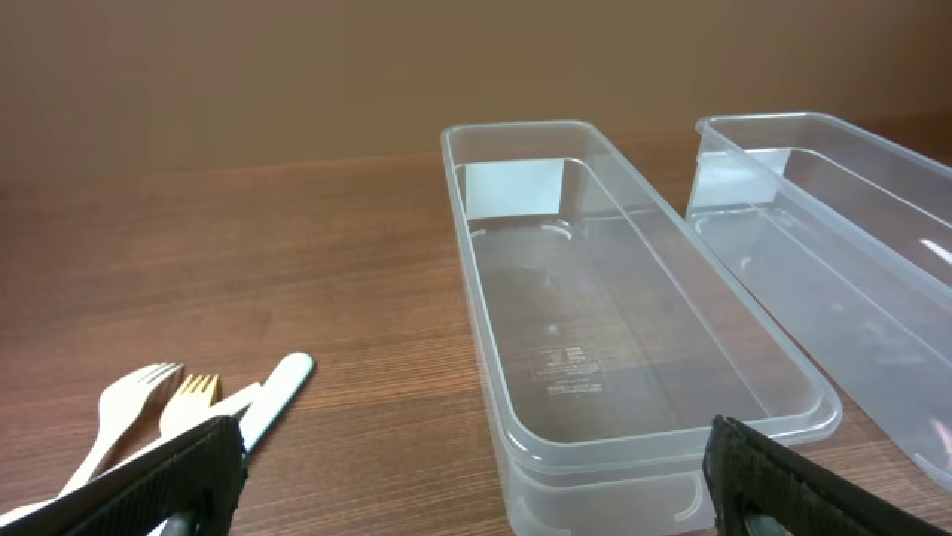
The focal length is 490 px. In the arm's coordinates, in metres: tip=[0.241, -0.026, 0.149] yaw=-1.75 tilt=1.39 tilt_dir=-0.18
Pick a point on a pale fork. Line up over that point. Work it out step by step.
Pale fork: at (124, 399)
Where the gripper would land: below the picture
Gap right in the picture ~ -0.211 m
Gap up in the picture ~ 0.126 m
Picture right, in the arm's axes = (cos(yaw), sin(yaw)) = (cos(-1.75), sin(-1.75)) = (-0.178, -0.984)
Picture up, in the arm's axes = (-sin(yaw), cos(yaw)) = (0.984, -0.178)
Move = gap right * picture right + gap up * picture up = -0.211 * (-0.178, -0.984) + 0.126 * (0.984, -0.178) = (0.162, 0.185) m
Target = tip + move = (0.241, -0.026) + (0.162, 0.185) = (0.403, 0.159) m
Distance to move = sqrt(0.162**2 + 0.185**2) = 0.246 m
Lined up before moving (within 0.02 m)? 0.246 >= 0.02, so no
